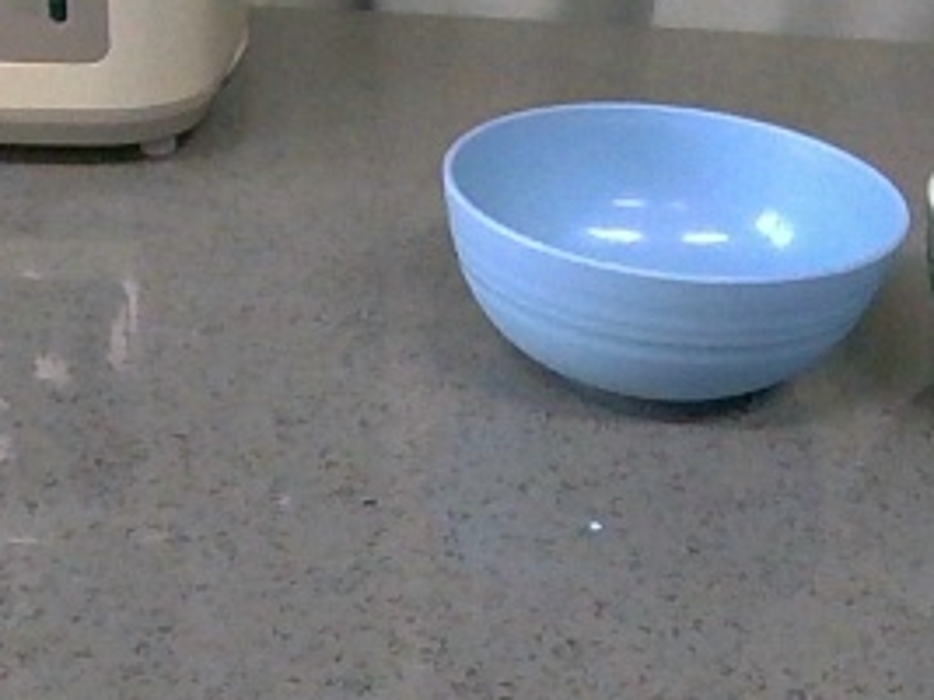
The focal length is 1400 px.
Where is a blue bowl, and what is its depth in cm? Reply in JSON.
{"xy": [739, 229], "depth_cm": 45.3}
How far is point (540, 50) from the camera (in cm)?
72.6
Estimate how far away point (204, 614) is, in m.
0.317
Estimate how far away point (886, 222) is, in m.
0.395
